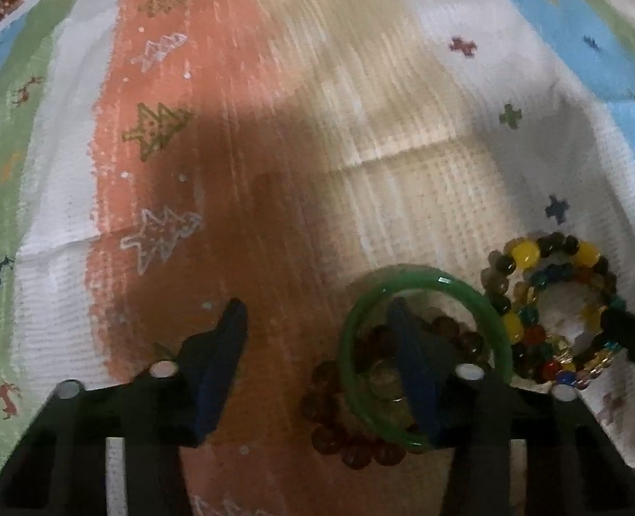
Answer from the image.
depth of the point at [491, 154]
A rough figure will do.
around 0.15 meters
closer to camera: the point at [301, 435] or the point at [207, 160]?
the point at [301, 435]
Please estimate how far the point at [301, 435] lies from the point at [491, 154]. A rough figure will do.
around 0.15 meters
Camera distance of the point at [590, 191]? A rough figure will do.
around 0.14 meters
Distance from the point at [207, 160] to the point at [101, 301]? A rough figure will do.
around 0.09 meters
